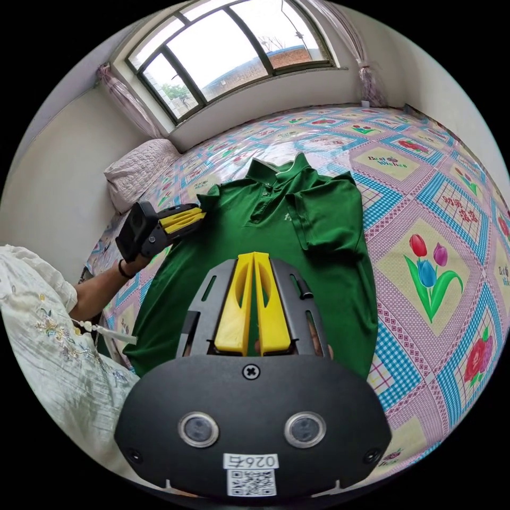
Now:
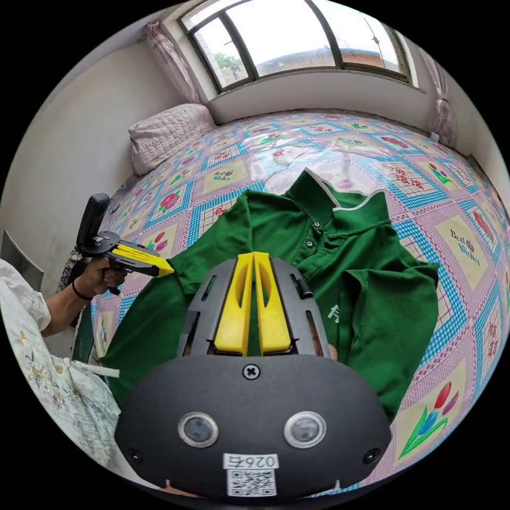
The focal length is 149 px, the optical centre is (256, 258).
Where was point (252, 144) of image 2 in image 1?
[216, 158]
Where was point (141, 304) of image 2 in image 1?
[160, 277]
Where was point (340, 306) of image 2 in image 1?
[290, 211]
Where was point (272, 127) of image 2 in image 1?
[229, 142]
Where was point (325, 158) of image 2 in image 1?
[270, 151]
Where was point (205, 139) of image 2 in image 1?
[175, 167]
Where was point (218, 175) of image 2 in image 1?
[197, 185]
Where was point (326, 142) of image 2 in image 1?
[269, 141]
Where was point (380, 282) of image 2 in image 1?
[311, 193]
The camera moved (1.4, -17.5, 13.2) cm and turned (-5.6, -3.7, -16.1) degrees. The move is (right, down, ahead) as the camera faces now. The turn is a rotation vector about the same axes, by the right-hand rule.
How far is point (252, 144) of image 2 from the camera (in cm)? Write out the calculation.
In image 1: (216, 158)
Lens distortion: too large to triangulate
Depth ≈ 62.1 cm
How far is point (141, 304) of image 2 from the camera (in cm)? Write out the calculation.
In image 1: (160, 277)
Lens distortion: too large to triangulate
Depth ≈ 29.5 cm
